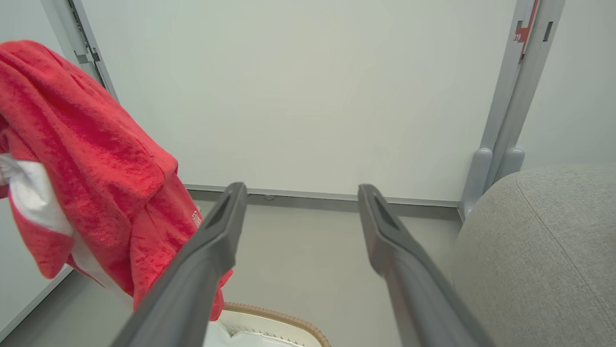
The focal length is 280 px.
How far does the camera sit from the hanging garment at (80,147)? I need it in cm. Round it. 16 centimeters
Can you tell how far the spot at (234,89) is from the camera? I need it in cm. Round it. 68 centimeters
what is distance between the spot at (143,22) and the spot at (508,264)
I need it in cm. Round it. 84 centimeters
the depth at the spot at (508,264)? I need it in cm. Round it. 34 centimeters
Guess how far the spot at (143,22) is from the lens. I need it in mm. 630 millimeters
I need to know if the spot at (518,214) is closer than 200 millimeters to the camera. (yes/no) no
